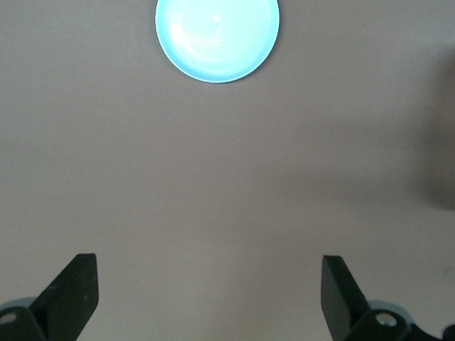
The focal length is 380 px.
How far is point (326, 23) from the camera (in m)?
0.572
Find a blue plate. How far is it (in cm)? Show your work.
Location: (217, 13)
Endpoints: (155, 18), (279, 18)
Span in the image = 279 - 155 = 124 px
Real span ≈ 18.5 cm
Depth = focal length * real span / span in the image = 380 * 18.5 / 124 = 56.7 cm
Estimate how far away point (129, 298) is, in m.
0.668
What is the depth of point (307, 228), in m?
0.626
